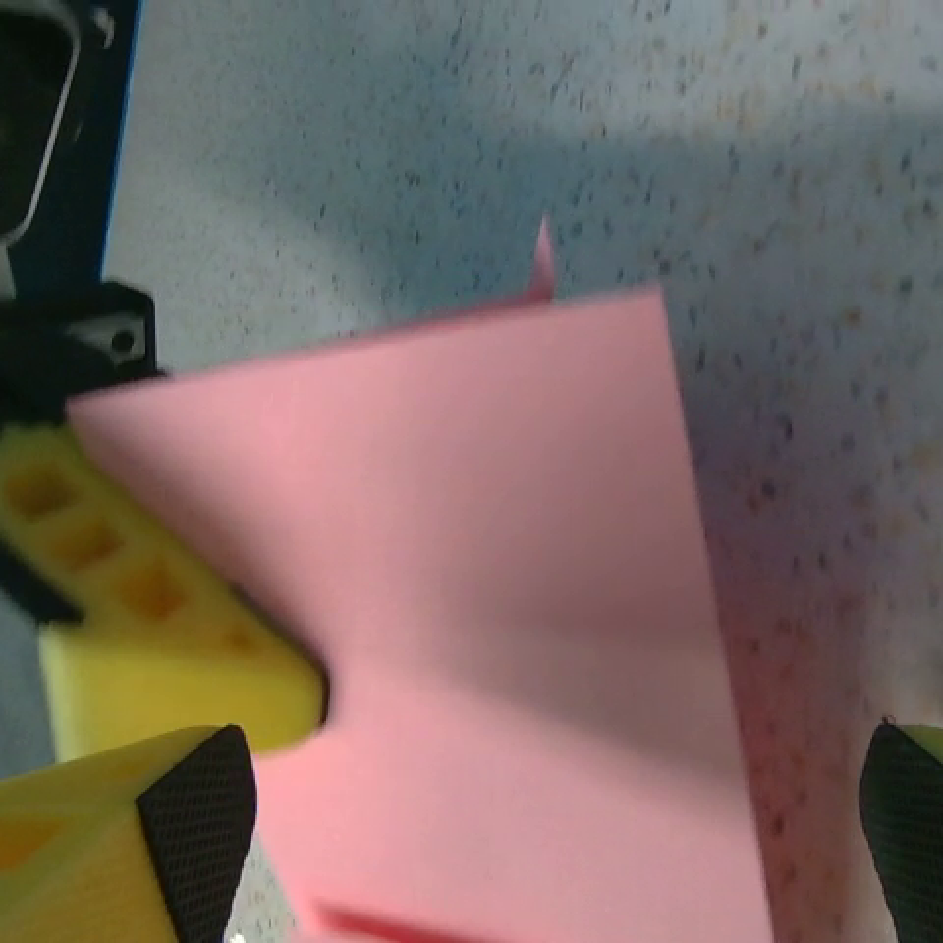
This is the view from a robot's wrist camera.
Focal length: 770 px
> Looking through the wrist camera, do I go up or down to face the pink sheet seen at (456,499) head-on?
up
> quick check: the pink sheet left or right of the tool tip
left
